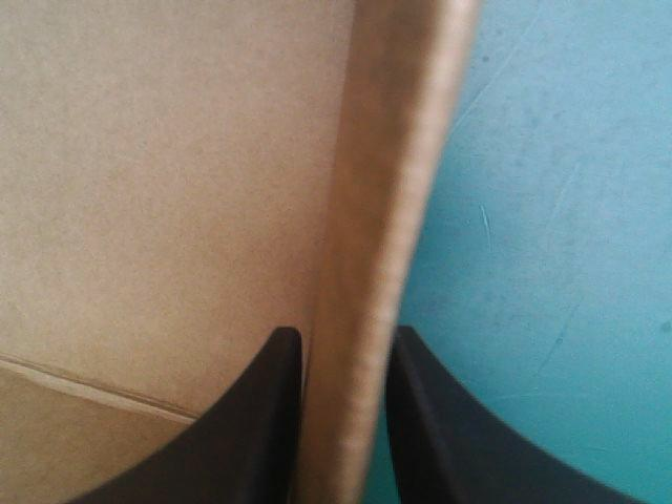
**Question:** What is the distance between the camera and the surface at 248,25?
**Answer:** Roughly 6.7 inches.

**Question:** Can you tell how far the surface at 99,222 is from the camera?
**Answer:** Roughly 7.4 inches.

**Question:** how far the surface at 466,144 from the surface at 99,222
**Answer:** Roughly 5.4 inches.

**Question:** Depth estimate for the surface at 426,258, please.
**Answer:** Roughly 7.8 inches.

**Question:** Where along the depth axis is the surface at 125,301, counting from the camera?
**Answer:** Roughly 7.6 inches.

